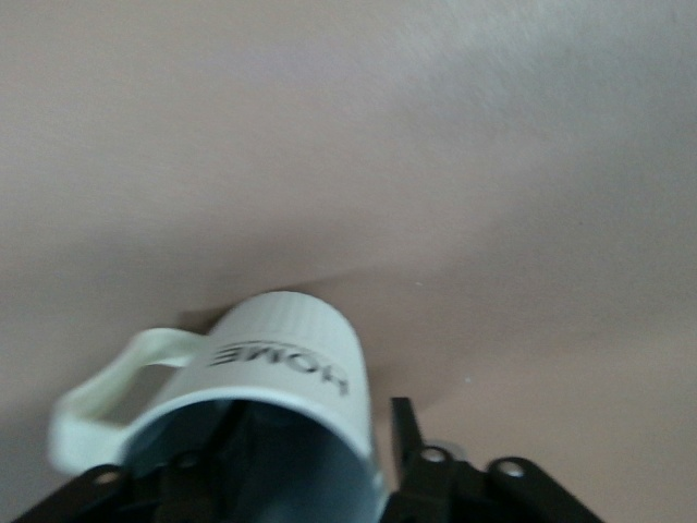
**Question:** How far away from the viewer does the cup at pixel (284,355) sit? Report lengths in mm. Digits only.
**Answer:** 141

